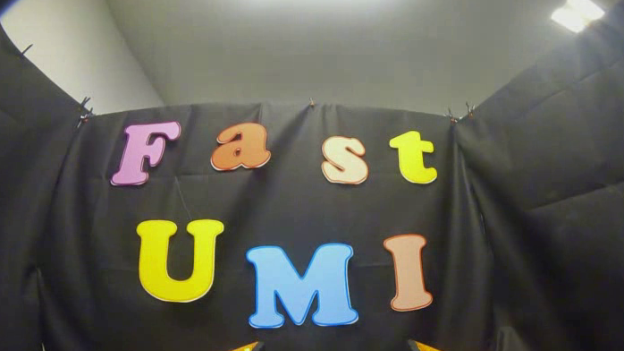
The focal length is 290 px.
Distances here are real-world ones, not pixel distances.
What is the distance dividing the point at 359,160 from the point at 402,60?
5.135 feet

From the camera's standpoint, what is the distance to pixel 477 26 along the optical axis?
1.67m

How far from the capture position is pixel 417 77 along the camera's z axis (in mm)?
2302

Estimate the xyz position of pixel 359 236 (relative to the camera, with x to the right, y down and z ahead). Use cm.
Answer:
(17.1, 24.7, 99.6)

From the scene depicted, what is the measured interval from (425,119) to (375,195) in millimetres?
592

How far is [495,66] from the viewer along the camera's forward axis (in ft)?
6.32

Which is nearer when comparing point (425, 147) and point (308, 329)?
point (308, 329)

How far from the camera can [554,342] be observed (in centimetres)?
51.3

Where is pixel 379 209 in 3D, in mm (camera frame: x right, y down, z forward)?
(256, 141, 1061)

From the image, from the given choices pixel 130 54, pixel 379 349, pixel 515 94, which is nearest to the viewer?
pixel 379 349

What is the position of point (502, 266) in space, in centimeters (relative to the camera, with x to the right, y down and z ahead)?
(71.9, 35.9, 85.4)

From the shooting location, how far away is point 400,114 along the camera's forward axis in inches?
53.63

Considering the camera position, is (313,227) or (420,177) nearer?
(313,227)

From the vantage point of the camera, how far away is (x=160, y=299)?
0.81m

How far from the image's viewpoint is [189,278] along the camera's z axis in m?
0.86

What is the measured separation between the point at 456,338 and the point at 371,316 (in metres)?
0.35

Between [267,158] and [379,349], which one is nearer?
[379,349]

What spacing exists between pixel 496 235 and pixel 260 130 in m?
1.09

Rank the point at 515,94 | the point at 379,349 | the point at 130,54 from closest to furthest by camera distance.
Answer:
the point at 379,349 < the point at 515,94 < the point at 130,54

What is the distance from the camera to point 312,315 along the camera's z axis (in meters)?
0.84

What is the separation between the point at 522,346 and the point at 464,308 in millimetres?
301

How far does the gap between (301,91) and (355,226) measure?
6.668ft

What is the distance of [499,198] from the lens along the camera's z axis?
3.165 feet
